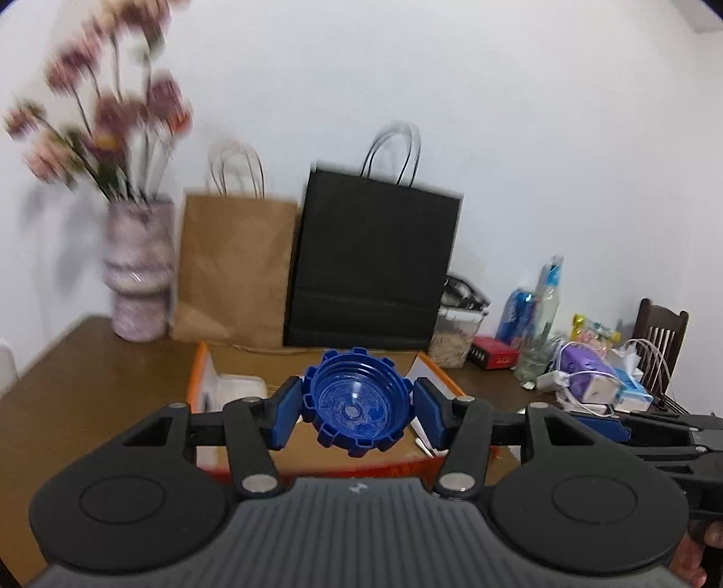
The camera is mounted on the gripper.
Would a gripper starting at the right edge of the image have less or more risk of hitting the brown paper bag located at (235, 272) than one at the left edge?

less

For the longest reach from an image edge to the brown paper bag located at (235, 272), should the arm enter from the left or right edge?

right

